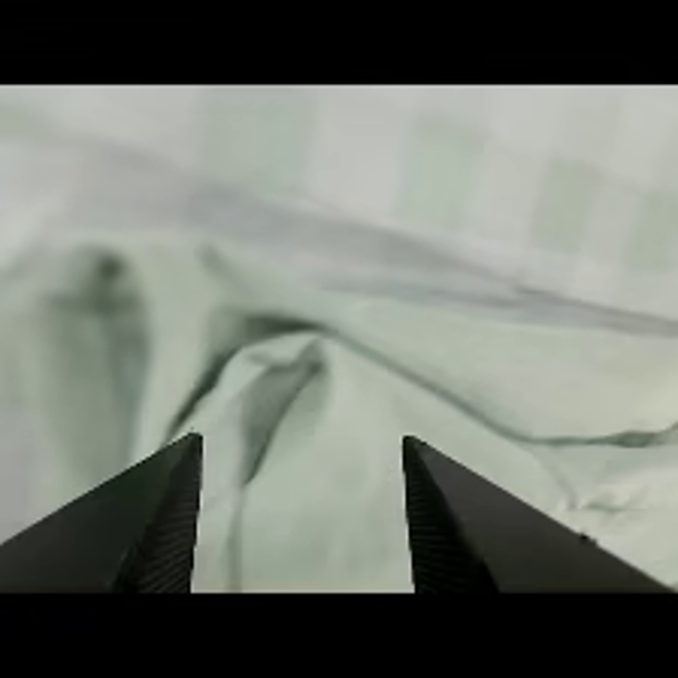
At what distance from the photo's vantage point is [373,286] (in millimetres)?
263

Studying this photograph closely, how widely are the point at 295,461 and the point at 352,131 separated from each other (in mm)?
122

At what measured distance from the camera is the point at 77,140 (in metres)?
0.186

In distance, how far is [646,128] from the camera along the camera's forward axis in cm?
32.1

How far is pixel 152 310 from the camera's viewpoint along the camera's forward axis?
8.55 inches

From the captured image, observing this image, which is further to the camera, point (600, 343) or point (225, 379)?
point (600, 343)

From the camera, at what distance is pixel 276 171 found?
223mm

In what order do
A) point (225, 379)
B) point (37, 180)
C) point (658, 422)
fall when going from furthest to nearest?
point (658, 422), point (225, 379), point (37, 180)

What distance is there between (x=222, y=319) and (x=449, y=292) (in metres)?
0.100

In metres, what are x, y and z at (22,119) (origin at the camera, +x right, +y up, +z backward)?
(-0.071, 0.056, -0.177)

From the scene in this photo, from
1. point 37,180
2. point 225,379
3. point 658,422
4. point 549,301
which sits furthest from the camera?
point 658,422

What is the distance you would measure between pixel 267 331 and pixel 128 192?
0.224ft

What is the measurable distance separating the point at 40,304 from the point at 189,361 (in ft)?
0.168

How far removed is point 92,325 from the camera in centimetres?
20.7

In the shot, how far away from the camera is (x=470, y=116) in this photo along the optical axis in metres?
0.259

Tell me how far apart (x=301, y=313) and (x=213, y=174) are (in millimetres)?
60

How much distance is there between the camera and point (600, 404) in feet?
1.264

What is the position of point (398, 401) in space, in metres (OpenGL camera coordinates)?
(0.033, -0.020, -0.294)

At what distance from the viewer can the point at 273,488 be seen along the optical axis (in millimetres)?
275

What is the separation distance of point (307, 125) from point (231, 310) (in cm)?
6.2

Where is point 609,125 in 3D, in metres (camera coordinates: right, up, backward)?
(0.124, 0.095, -0.306)

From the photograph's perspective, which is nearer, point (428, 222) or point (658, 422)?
point (428, 222)
